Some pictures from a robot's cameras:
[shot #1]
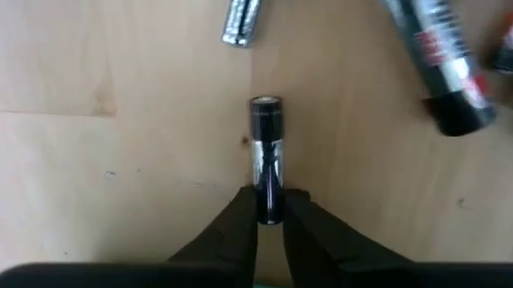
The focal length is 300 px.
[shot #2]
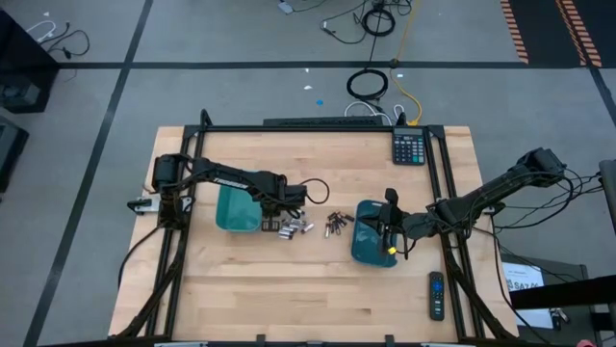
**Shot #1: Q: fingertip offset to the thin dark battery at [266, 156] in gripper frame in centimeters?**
0.5 cm to the left, then 2.4 cm up, then 1.5 cm back

